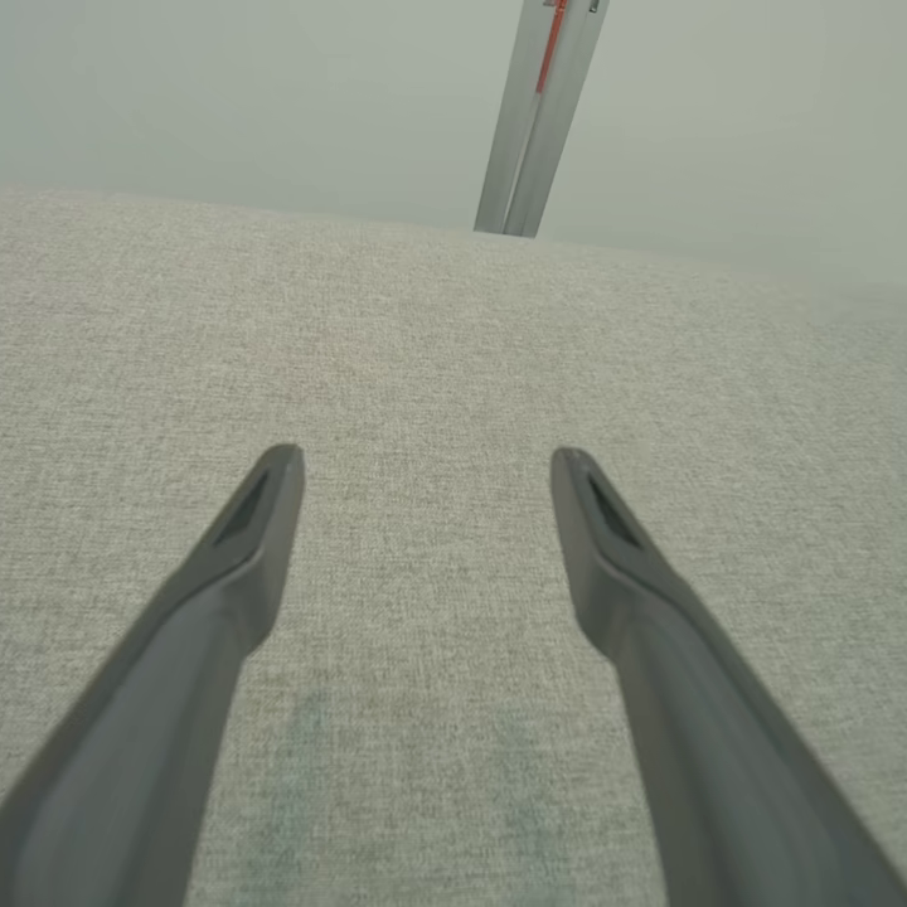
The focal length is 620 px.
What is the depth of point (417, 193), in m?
0.66
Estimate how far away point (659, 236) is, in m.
0.71
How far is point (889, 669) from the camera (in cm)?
17.8
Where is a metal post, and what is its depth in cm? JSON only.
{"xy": [536, 112], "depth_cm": 62.1}
